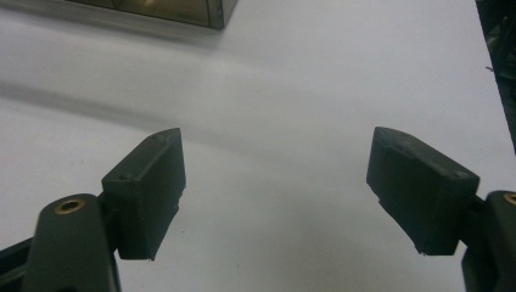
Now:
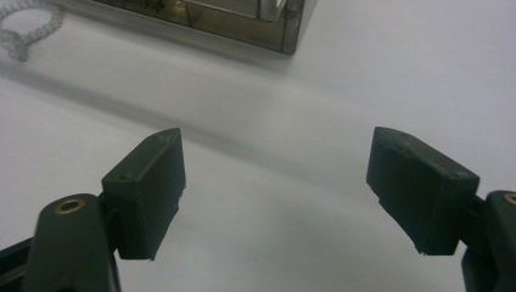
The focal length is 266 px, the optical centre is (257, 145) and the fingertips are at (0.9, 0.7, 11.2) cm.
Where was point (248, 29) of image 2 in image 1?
[177, 7]
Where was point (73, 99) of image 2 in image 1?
out of view
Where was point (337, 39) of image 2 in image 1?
[269, 11]
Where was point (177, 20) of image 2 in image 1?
[101, 3]
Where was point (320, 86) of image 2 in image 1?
[251, 58]
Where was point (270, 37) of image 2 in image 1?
[196, 12]
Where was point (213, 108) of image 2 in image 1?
[143, 90]
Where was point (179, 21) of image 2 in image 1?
[103, 4]
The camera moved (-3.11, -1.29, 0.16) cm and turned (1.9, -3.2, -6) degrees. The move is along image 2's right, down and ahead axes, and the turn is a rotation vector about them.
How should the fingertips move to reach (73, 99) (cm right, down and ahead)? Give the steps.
In image 1: out of view, so can't triangulate
Depth by eye ≈ 16.9 cm
Right of the camera = (x − centre x) × depth ÷ focal length = (73 − 257) × 16.9 ÷ 266 = -11.7 cm
Down from the camera = (y − centre y) × depth ÷ focal length = (99 − 145) × 16.9 ÷ 266 = -2.9 cm
From the fingertips = (right, down, depth) − fingertips = (-11.7, -2.9, 16.9) − (0.9, 0.7, 11.2) = (-12.6, -3.6, 5.7) cm
Is that point where the fingertips would close? no
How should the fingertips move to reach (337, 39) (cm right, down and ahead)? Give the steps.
In image 1: (269, 11)
Lens distortion: small
Without the rotation = (269, 11) rotated by (-1.9, 3.2, 6) degrees = (297, 24)
Disparity in x = 297 − 337 = -40 px
Pixels from centre = 297 − 257 = 40 px
Depth = (focal length × move right − pixels from centre × move ahead) ÷ disparity = (266 × (-3.11) − 40 × 0.16) ÷ (-40) = (-827.26 − 6.4) ÷ (-40) = -833.66 ÷ (-40) = 20.8 cm
Right of the camera = (x − centre x) × depth ÷ focal length = (337 − 257) × 20.8 ÷ 266 = 6.3 cm
Down from the camera = (y − centre y) × depth ÷ focal length = (39 − 145) × 20.8 ÷ 266 = -8.3 cm
From the fingertips = (right, down, depth) − fingertips = (6.3, -8.3, 20.8) − (0.9, 0.7, 11.2) = (5.4, -9.0, 9.6) cm
Is that point where the fingertips would close? no
